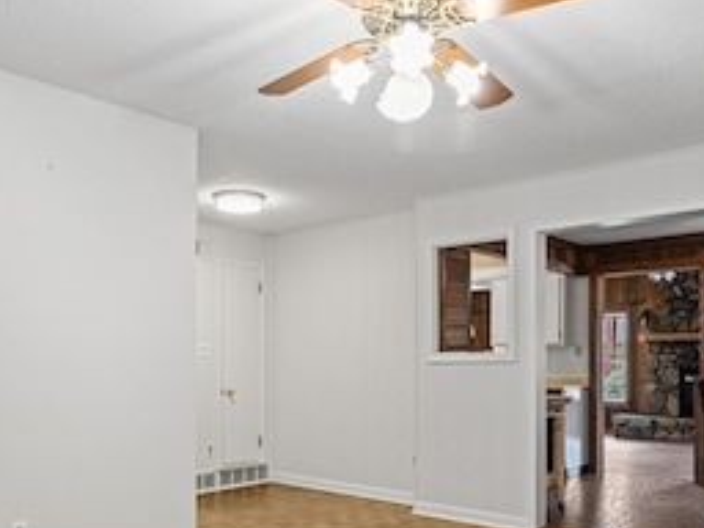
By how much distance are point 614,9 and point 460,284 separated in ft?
10.9

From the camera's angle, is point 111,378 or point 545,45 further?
point 111,378

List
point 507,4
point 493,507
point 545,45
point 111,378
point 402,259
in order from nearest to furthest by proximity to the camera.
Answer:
point 507,4 → point 545,45 → point 111,378 → point 493,507 → point 402,259

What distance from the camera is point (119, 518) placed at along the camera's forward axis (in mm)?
3740

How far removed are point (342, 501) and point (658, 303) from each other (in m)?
7.72

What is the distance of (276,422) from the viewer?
7.32 m

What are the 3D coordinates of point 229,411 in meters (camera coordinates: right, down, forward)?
(-1.17, 1.44, 6.94)

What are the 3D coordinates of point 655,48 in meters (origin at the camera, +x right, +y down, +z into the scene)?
(1.28, -0.88, 3.28)

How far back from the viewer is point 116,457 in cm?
378

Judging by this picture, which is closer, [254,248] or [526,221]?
[526,221]

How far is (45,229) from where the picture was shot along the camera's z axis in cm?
364

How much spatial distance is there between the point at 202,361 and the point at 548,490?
324 centimetres

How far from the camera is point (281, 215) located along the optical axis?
6725 mm

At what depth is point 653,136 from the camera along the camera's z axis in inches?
177

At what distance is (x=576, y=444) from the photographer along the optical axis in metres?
7.71

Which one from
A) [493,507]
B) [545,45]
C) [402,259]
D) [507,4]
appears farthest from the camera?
[402,259]

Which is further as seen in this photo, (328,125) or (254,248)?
(254,248)

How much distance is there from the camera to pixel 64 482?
3.54 m

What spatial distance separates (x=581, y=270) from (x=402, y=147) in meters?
4.19

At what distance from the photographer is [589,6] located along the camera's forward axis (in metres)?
2.92

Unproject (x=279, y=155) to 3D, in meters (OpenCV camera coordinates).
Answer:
(-0.47, -0.66, 4.87)

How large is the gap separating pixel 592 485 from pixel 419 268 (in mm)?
3093

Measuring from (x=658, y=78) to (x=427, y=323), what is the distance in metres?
2.74
